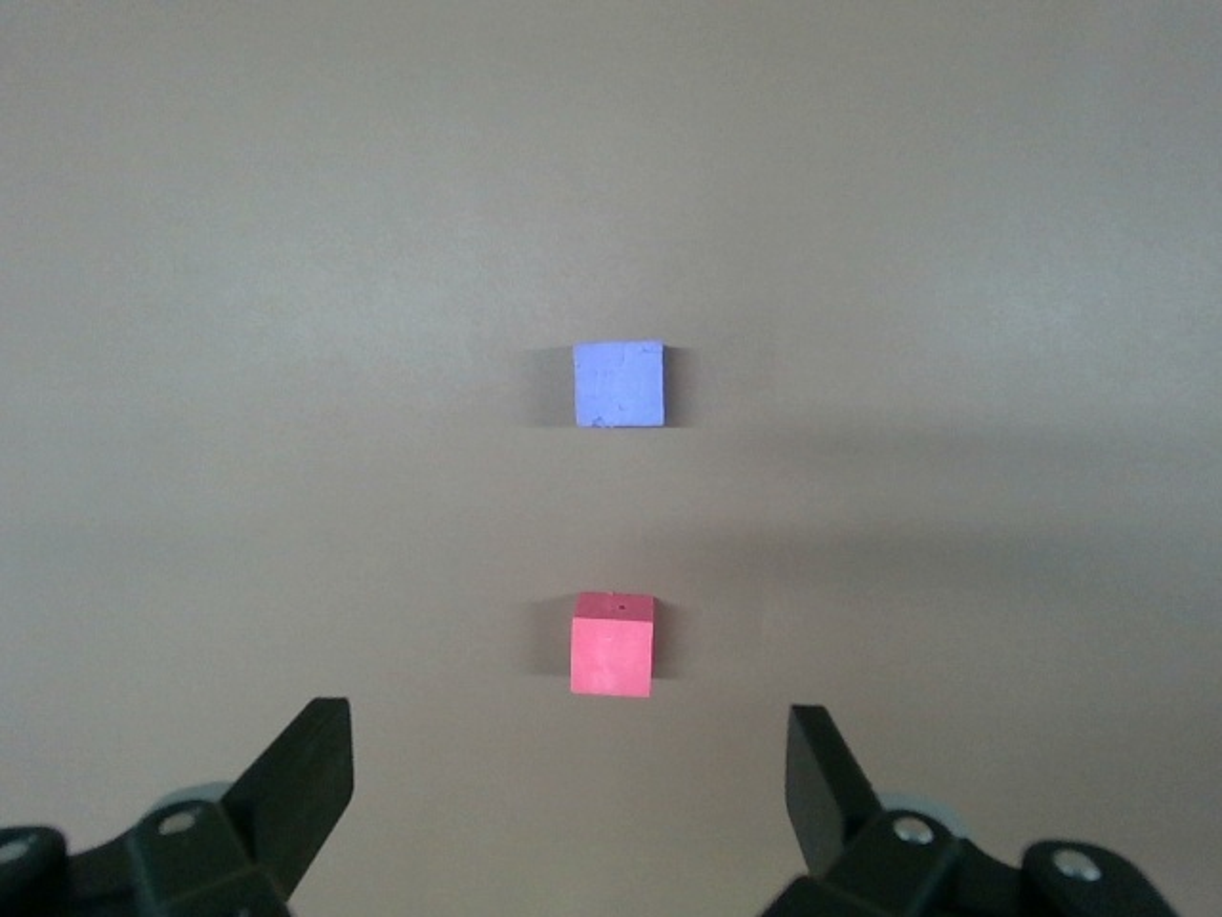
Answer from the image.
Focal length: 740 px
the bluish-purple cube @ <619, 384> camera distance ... 518 millimeters
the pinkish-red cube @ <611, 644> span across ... 62 millimeters
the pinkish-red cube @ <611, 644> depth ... 548 millimeters
